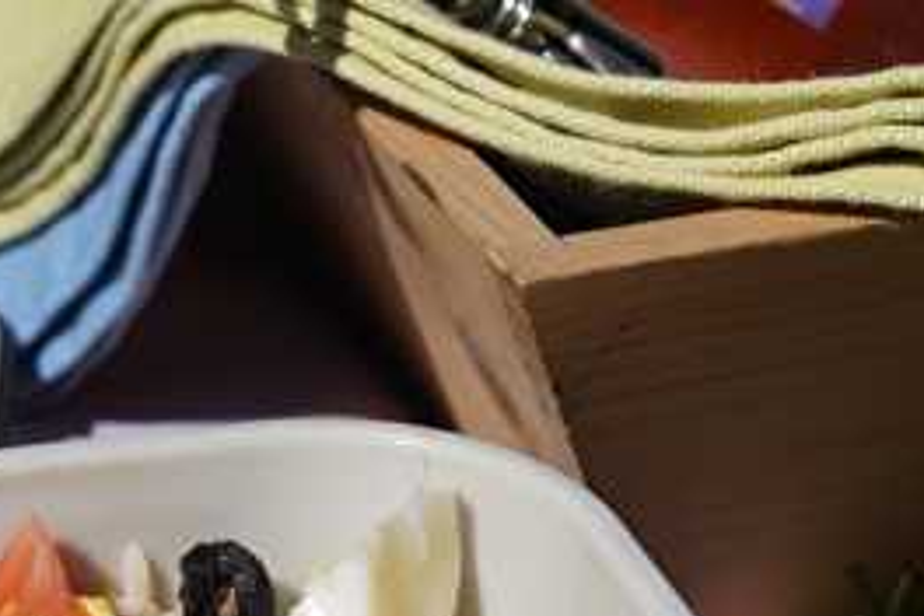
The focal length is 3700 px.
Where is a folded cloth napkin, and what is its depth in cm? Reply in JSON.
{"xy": [110, 229], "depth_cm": 64.4}
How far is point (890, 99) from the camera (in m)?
0.541
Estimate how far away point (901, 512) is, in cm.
58.4
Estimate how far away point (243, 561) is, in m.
0.520
